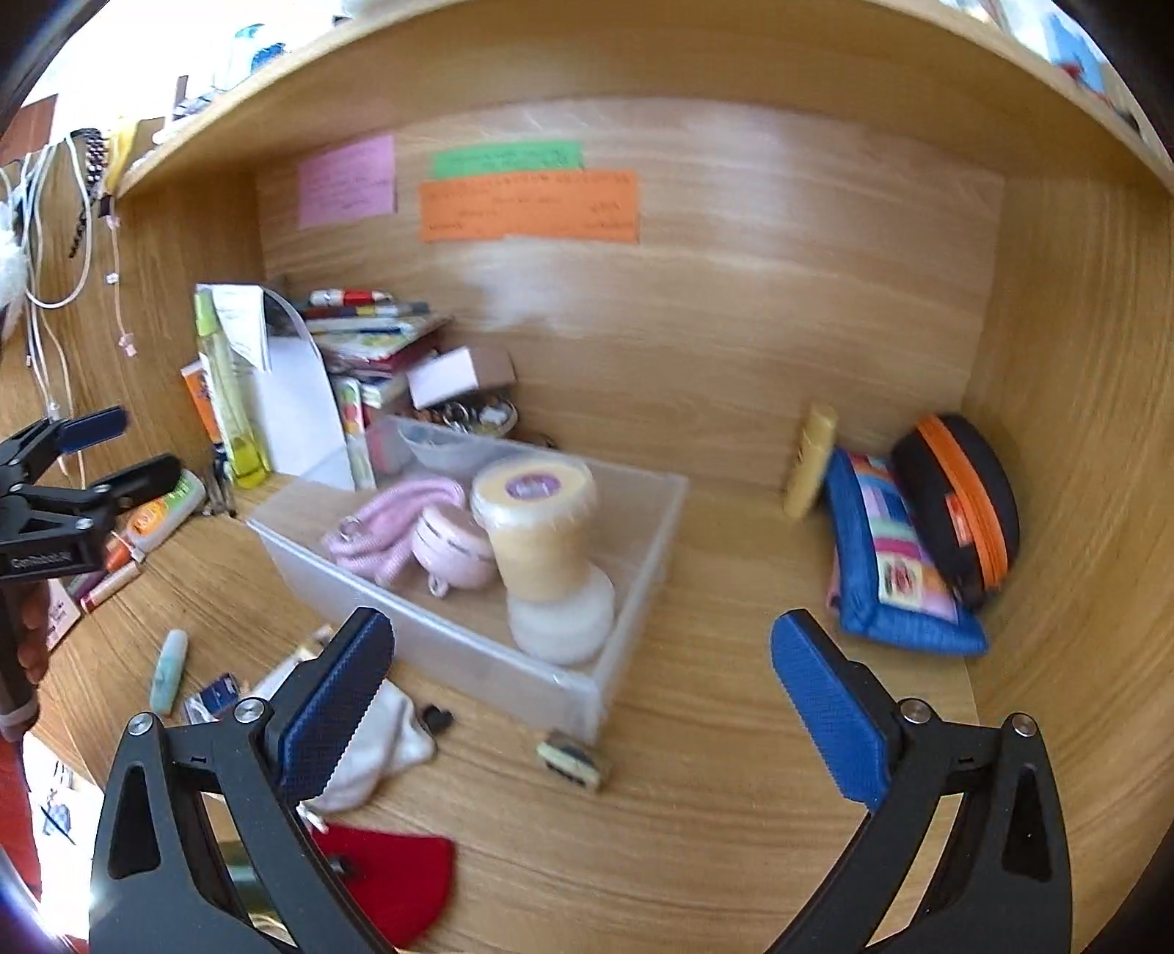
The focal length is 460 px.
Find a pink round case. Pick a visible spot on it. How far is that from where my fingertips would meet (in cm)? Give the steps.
Where the fingertips would meet: pixel (583, 613), depth ~ 12.9 cm
Pink round case: pixel (450, 544), depth ~ 26.4 cm
Forward = object depth - fingertip depth = 26.4 - 12.9 = 13.5 cm
Right of the fingertips ~ -7.9 cm
Down from the fingertips ~ -0.3 cm
Total distance = sqrt(forward**2 + right**2 + down**2) = sqrt(13.5**2 + (-7.9)**2 + (-0.3)**2) = 15.6 cm
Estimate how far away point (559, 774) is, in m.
0.202
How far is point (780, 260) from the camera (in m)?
0.303
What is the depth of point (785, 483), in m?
0.406
